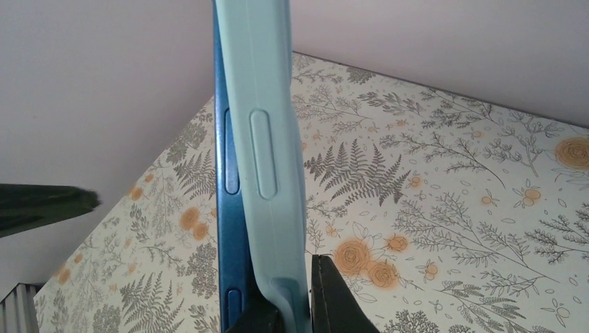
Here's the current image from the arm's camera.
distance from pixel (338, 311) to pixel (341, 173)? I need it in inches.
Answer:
Around 14.5 inches, point to point.
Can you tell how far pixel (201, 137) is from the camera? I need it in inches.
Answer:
24.0 inches.
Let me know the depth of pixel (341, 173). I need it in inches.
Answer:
I'd estimate 16.7 inches.
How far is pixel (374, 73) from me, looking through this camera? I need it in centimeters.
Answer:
49.2 centimeters or so.
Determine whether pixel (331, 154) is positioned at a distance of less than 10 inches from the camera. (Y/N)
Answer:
N
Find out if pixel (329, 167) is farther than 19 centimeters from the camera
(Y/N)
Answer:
Y
